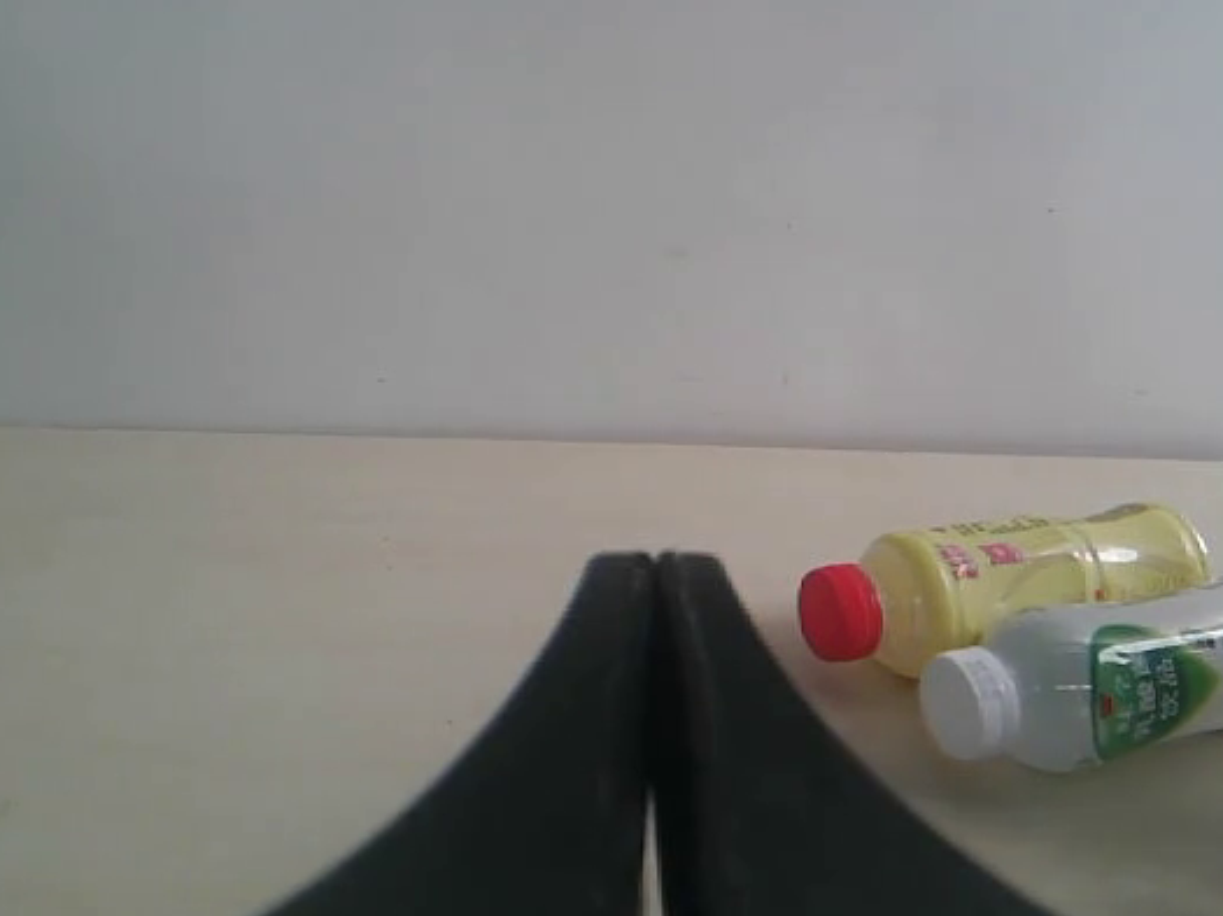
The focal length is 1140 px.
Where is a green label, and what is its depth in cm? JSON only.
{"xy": [1151, 677], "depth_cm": 44.7}
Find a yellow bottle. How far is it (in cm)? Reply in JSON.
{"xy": [928, 593], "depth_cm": 48.8}
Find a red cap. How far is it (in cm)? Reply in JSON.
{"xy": [839, 616], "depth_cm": 49.1}
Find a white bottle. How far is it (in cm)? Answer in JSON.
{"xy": [1072, 686], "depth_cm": 43.6}
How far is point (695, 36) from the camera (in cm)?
65.0
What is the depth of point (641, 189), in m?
0.678
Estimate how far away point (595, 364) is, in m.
0.713
